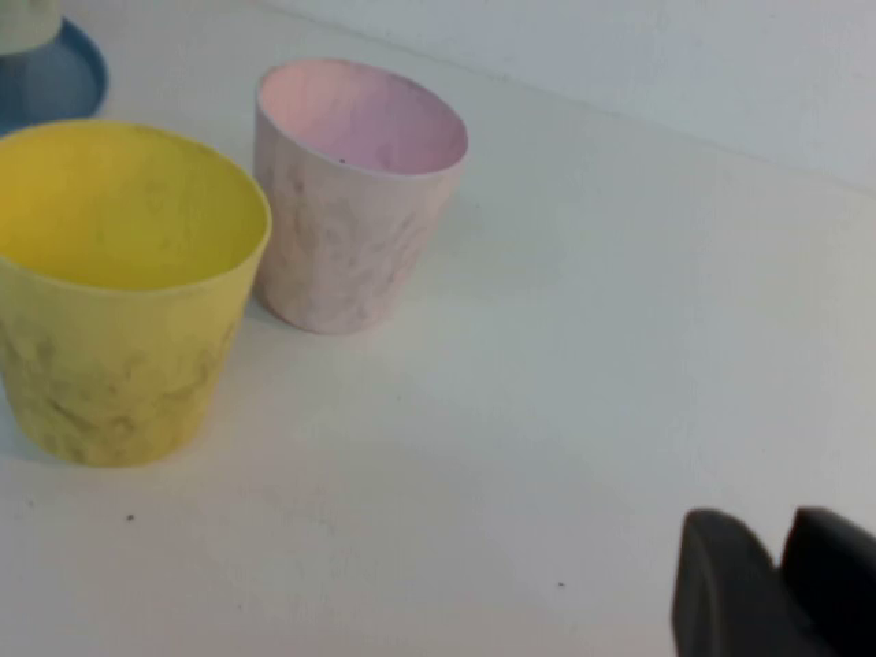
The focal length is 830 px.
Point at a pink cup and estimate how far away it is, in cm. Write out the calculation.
Position in the image: (360, 149)
Opposite edges: (361, 65), (361, 327)
Size in the image = 327 - 65 = 262 px
Real size ≈ 10.3 cm
Depth = focal length × real size / size in the image = 830 × 10.3 / 262 = 32.6 cm
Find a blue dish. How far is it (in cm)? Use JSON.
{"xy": [56, 81], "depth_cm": 41.0}
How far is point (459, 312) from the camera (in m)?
0.377
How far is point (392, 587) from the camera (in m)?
0.266
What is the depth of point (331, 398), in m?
0.315
